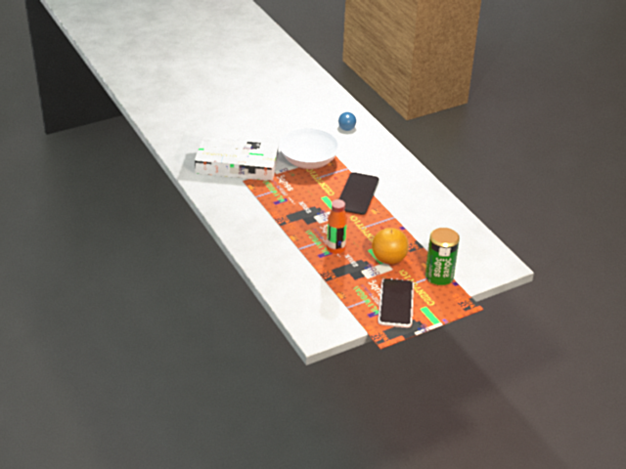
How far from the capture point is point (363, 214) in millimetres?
2649

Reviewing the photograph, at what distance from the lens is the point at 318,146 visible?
284.5 cm

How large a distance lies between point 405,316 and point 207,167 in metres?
0.682

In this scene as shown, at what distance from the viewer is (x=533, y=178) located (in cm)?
385.4

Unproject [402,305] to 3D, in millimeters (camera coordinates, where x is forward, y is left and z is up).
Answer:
(2398, -194, -154)

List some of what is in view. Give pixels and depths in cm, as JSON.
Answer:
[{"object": "ball", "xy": [347, 120], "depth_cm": 289.5}, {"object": "box", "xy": [237, 158], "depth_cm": 274.4}]

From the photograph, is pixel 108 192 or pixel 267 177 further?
pixel 108 192

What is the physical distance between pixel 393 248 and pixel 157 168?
1577mm

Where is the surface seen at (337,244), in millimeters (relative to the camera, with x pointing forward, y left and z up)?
(2520, -57, -23)

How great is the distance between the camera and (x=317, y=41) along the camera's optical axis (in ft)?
14.935

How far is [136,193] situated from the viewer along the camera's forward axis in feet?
12.229

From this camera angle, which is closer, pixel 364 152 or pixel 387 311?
pixel 387 311

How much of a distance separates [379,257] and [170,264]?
1.138 metres

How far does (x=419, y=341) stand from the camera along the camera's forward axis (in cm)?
321.9

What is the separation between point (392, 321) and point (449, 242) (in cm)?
21.2

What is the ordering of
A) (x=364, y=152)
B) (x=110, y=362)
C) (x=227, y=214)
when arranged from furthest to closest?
1. (x=110, y=362)
2. (x=364, y=152)
3. (x=227, y=214)

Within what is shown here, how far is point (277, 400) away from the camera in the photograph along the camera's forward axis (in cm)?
302.9

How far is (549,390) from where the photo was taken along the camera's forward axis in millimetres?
3083
